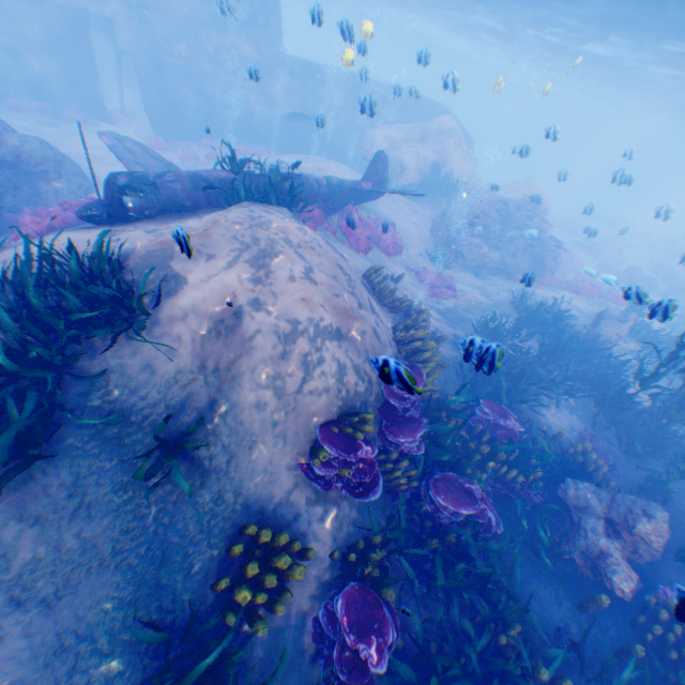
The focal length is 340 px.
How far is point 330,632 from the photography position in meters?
4.60

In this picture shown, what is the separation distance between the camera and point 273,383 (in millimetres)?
5480

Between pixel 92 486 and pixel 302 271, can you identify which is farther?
pixel 302 271

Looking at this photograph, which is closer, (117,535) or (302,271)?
(117,535)

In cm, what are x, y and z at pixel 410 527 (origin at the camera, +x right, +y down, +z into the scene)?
(126, 343, 636)

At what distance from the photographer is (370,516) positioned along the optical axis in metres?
5.50

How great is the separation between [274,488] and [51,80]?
93.6 ft

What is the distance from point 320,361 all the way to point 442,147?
2344 centimetres

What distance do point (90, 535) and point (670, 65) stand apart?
128 ft

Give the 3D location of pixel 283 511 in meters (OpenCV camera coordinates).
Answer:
(-0.92, 2.62, 5.32)

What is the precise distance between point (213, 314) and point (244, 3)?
28.5 meters

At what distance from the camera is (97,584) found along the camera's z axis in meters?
4.11

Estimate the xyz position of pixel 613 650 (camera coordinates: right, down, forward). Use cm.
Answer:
(460, 522, 581)

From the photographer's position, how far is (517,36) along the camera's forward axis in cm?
2962

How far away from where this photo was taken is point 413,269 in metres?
16.0

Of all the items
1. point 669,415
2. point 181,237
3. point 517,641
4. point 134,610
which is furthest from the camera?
point 669,415

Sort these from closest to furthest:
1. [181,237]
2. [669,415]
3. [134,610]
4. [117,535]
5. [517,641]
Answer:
[181,237] < [134,610] < [117,535] < [517,641] < [669,415]

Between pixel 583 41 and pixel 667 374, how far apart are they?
2649 cm

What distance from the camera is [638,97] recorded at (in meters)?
37.0

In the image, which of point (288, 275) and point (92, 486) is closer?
point (92, 486)

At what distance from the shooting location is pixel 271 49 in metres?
23.4

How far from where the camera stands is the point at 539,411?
1030 centimetres

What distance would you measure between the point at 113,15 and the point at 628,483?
33.2 meters
